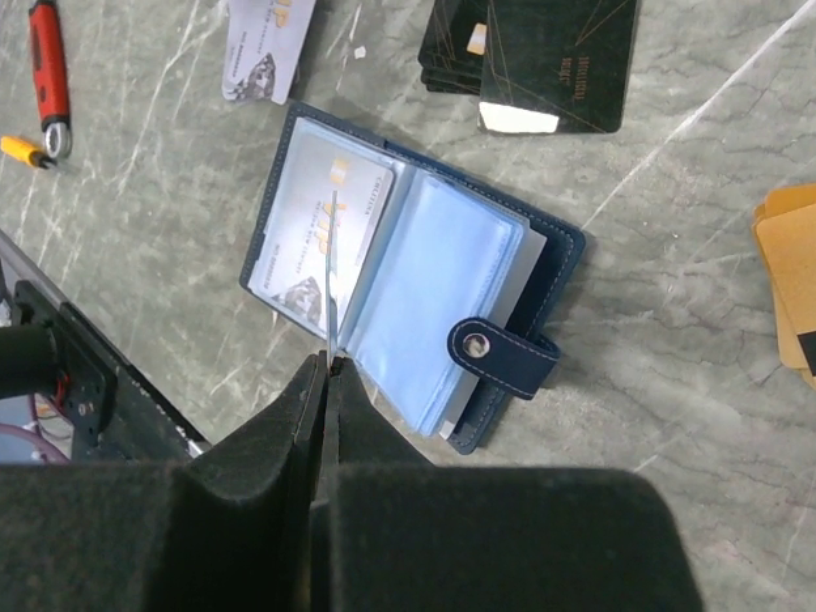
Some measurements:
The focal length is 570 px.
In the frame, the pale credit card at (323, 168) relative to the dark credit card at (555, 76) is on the left.
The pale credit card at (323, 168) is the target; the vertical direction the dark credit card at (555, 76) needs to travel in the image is down.
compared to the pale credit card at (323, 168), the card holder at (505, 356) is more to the right in this shot.
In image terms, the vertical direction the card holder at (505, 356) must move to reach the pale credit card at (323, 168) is up.
